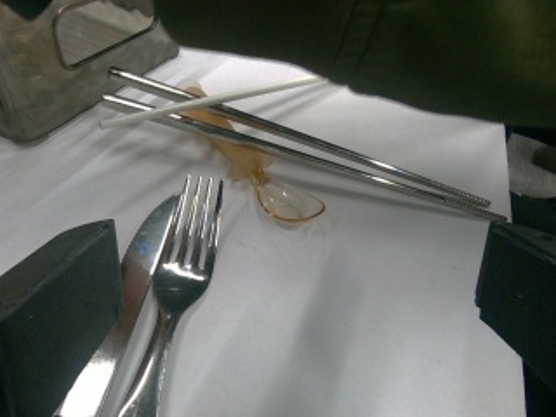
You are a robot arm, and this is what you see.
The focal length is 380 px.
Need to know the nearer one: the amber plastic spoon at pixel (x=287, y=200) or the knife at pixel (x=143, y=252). the knife
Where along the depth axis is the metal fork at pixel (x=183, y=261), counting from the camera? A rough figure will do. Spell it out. one hundred sixty-four millimetres
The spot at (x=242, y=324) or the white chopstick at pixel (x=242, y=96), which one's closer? the spot at (x=242, y=324)
